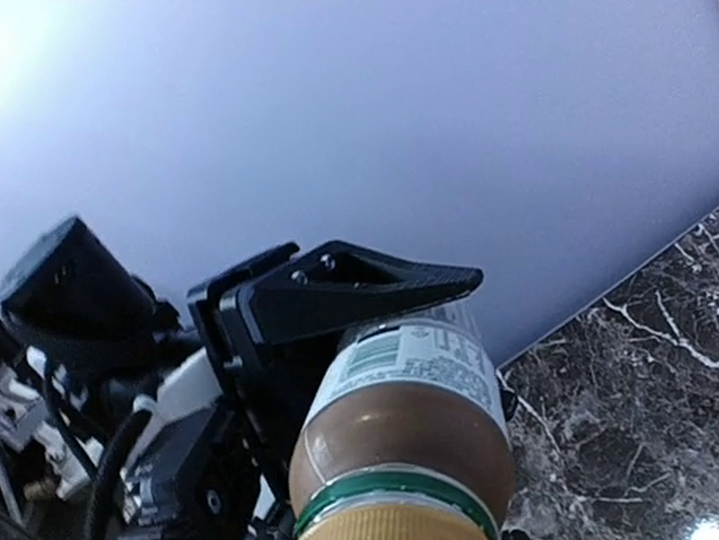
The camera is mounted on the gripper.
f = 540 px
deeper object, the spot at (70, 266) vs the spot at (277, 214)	The spot at (277, 214)
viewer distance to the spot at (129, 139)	0.532 metres
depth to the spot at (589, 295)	0.675 metres
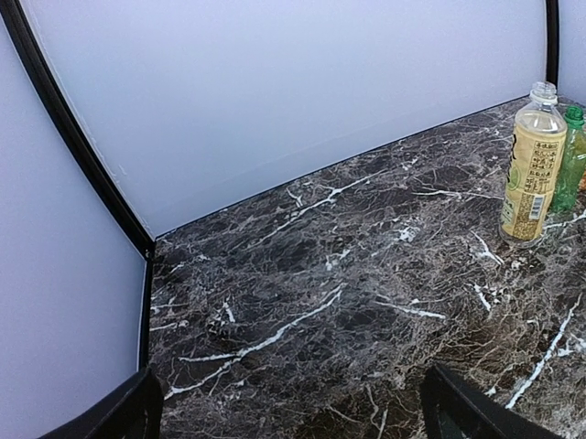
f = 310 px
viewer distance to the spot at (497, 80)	0.622 metres
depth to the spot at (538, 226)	0.302 metres
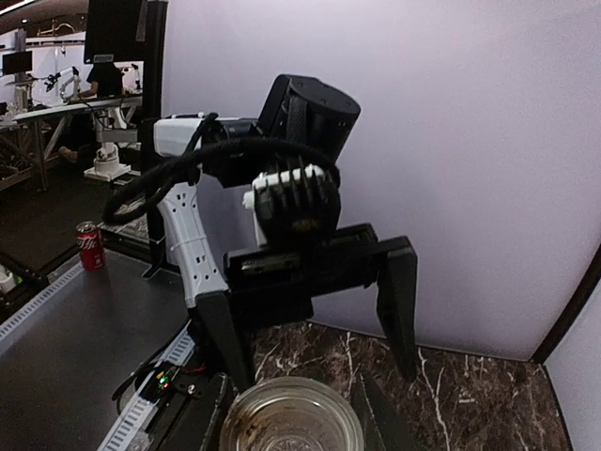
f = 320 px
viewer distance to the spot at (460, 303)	0.616 metres
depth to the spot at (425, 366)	0.578 metres
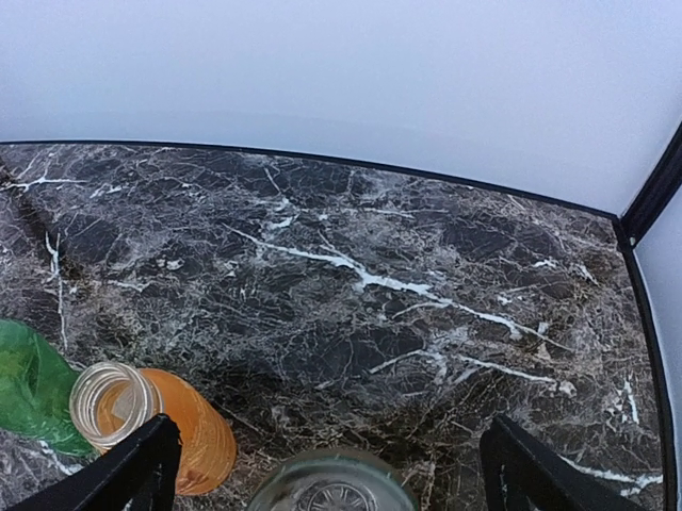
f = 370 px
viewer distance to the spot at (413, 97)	0.347 metres
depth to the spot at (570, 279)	0.297 metres
